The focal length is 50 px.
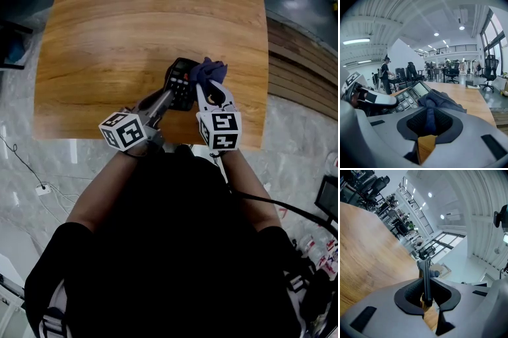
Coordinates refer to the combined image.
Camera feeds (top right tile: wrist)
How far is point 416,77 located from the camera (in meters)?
2.252

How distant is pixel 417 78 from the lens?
90.46 inches

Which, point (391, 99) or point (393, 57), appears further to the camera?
point (393, 57)

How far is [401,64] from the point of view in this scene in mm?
3369

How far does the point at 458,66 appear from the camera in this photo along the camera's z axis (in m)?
1.896

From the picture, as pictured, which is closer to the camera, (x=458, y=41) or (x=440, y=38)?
(x=458, y=41)

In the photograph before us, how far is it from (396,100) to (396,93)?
63.7 centimetres

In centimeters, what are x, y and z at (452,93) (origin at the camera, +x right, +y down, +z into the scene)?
(30.6, 10.1, 48.0)

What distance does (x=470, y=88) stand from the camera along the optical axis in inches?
19.11

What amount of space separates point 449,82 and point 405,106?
2544 millimetres

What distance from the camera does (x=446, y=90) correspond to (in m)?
0.578

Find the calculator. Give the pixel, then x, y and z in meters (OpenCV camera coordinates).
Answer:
(408, 96), at (-0.044, 0.037, 0.138)

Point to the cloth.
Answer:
(436,102)

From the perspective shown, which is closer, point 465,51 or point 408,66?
point 408,66

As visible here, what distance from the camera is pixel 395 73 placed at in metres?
3.023

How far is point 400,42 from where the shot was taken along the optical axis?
290.1 centimetres

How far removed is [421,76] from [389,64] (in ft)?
7.046

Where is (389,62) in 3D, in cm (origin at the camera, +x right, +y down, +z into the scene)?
(-212.2, -125.9, 264.0)

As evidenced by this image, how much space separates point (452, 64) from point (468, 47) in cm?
555.5
